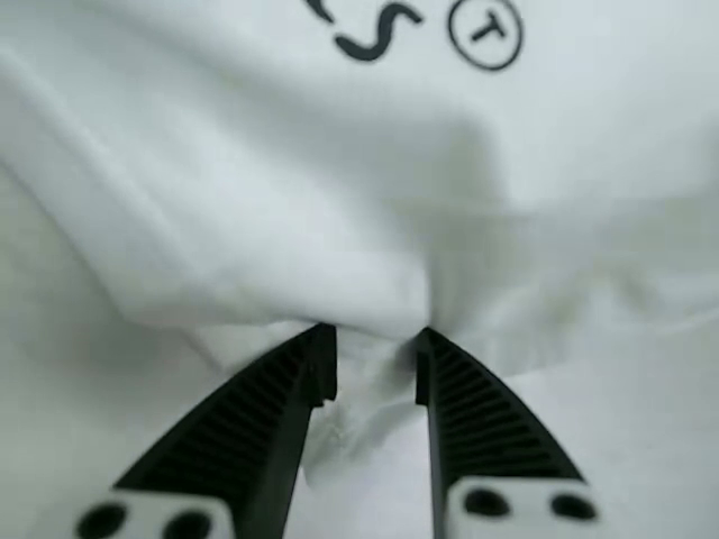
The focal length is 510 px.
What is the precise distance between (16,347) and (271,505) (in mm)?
66

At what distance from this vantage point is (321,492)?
0.463ft

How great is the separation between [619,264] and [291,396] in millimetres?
108

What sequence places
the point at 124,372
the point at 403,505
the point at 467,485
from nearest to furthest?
the point at 467,485
the point at 124,372
the point at 403,505

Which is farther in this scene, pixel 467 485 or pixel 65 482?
pixel 65 482

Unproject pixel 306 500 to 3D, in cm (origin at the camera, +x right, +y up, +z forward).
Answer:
(-1.5, -6.4, 14.2)

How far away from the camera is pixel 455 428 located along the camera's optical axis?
0.12 metres

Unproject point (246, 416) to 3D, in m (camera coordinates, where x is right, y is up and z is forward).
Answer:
(-0.027, -0.034, 0.120)

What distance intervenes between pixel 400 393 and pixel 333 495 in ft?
0.13

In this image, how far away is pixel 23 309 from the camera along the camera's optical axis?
0.356 ft

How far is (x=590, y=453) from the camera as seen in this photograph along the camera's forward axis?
0.14 metres

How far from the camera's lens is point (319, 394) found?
0.483 ft

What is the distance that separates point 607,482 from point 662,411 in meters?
0.03

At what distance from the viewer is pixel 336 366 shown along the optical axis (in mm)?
164

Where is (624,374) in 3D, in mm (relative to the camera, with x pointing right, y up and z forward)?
(65, -26, 126)

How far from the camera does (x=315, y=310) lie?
0.16m

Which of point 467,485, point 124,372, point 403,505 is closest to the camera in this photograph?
point 467,485

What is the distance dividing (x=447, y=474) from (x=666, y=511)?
9.4cm

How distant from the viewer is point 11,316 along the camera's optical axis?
4.30 inches

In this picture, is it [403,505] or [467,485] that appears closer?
[467,485]

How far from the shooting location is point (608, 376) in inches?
4.97

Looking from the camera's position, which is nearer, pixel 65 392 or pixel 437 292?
pixel 65 392
